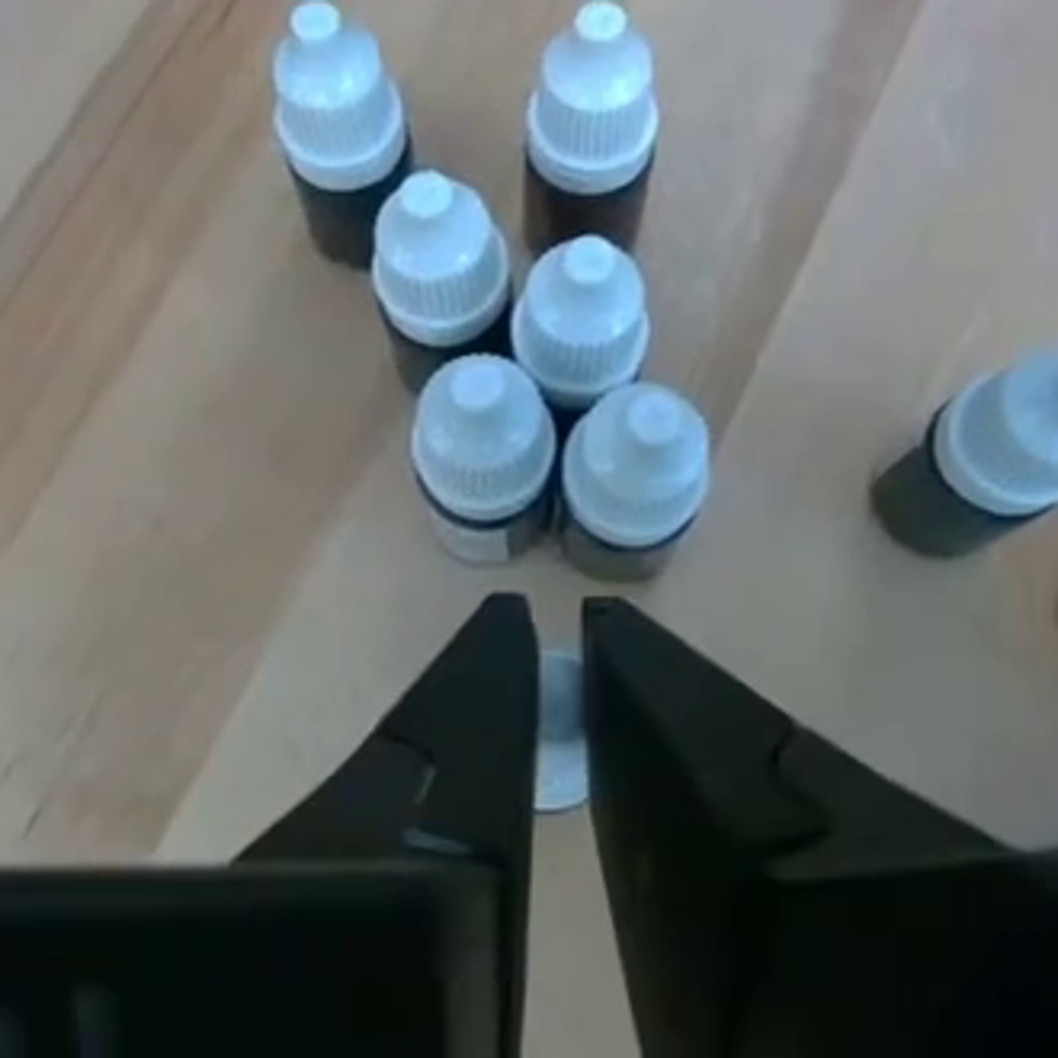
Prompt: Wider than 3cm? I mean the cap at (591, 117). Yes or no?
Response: no

